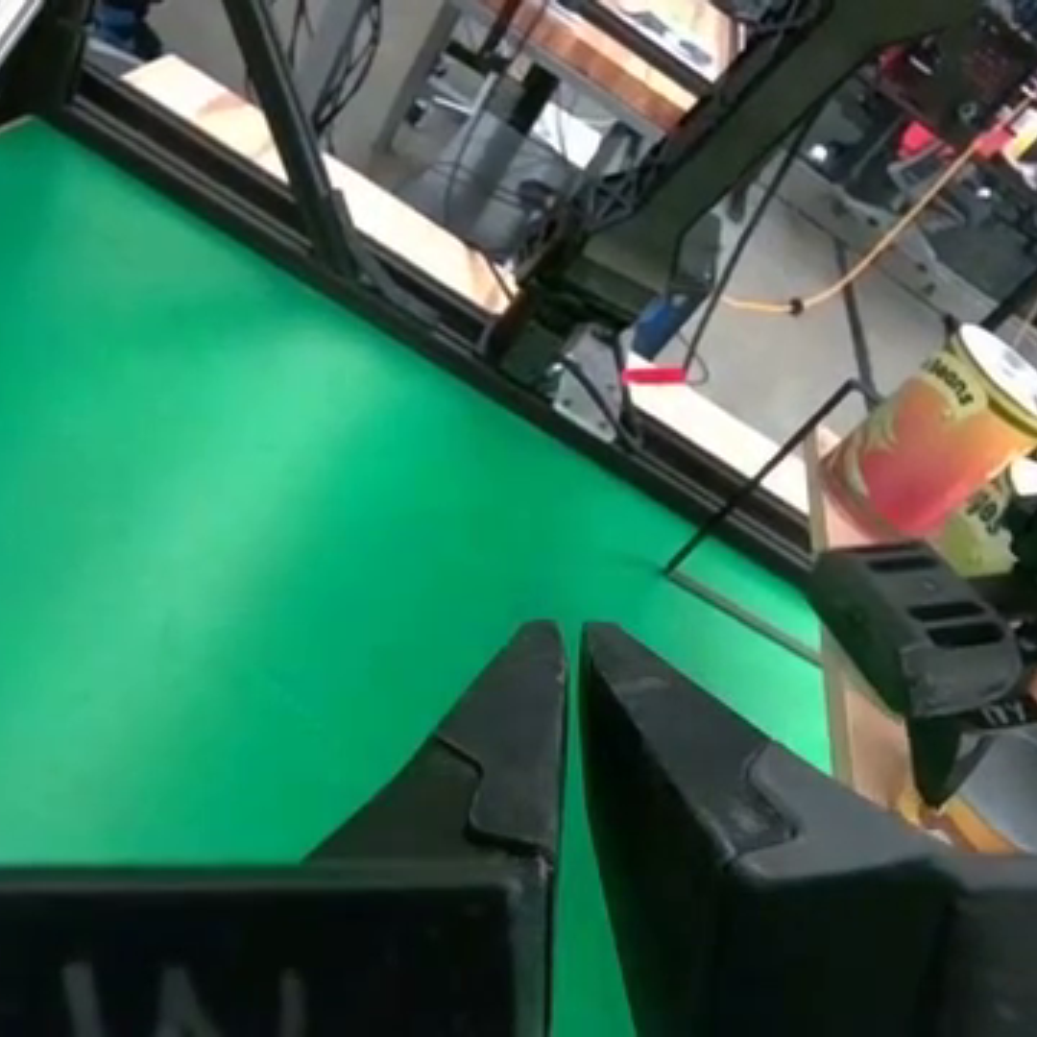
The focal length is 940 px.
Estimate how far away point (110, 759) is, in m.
0.364
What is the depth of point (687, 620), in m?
0.611
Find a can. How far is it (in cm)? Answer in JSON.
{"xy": [963, 416], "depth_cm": 44.3}
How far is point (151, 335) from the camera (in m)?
0.529
